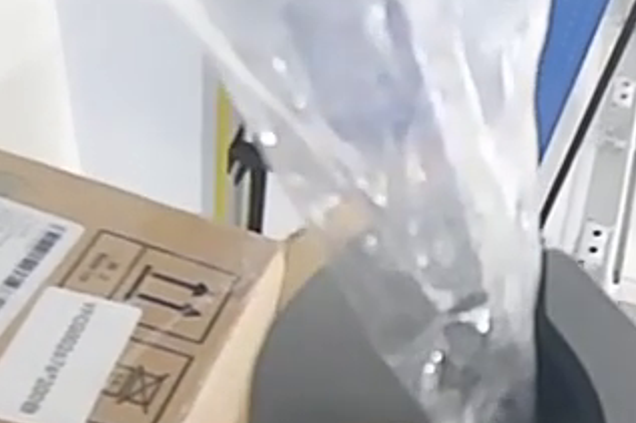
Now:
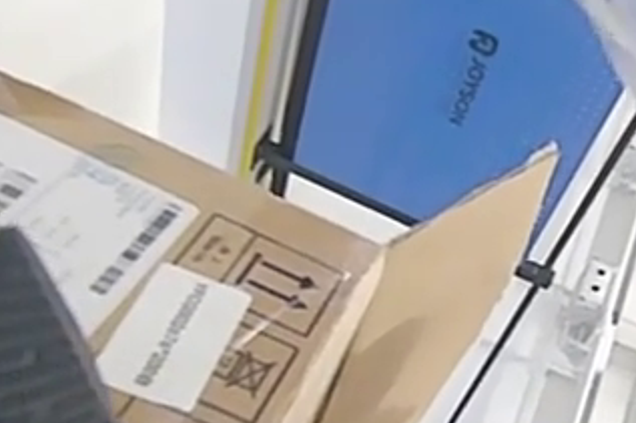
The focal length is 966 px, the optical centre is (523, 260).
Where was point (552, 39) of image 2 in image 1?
hidden
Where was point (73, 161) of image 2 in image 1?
out of view
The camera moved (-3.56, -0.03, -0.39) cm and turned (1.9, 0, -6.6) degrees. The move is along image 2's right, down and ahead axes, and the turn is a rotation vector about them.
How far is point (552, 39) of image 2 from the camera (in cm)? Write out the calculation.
Match in image 1: hidden, so can't triangulate
Estimated depth ≈ 275.1 cm
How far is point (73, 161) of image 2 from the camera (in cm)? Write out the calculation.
Match in image 1: out of view, so can't triangulate
Estimated depth ≈ 30.9 cm
